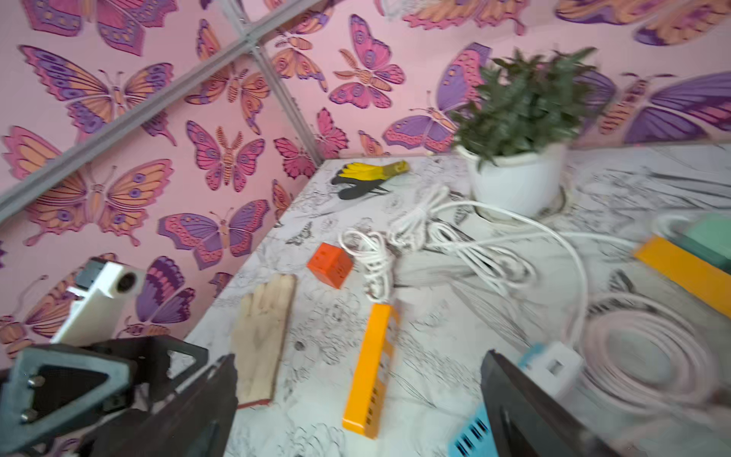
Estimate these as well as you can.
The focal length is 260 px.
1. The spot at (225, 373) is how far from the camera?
86 millimeters, roughly.
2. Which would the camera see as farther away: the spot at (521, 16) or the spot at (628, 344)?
It would be the spot at (521, 16).
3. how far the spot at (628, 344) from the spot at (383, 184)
Looks like 515 millimeters.
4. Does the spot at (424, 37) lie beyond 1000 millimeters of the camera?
Nope.
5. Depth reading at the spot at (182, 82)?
Roughly 606 millimeters from the viewpoint.
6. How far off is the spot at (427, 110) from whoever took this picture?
The spot at (427, 110) sits about 636 millimeters away.
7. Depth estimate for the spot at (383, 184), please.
About 687 millimeters.
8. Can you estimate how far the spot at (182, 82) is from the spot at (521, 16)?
Straight line: 712 millimeters.
